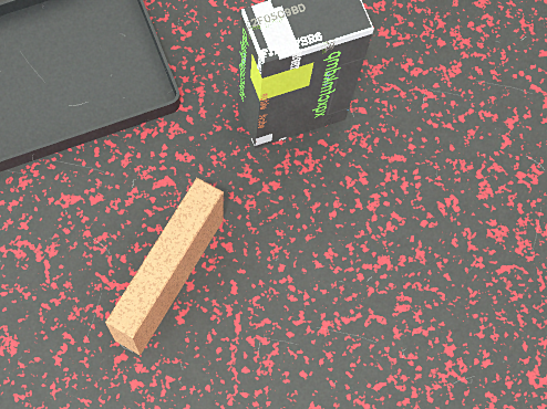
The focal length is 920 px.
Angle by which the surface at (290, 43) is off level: 0 deg
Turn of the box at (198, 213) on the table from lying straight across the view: 61 deg
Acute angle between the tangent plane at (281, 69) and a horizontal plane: 90 deg
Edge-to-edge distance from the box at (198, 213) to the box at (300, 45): 0.054 m
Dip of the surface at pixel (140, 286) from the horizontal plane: 0 deg
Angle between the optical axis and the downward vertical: 20 deg
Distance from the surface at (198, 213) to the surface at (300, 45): 0.110 m
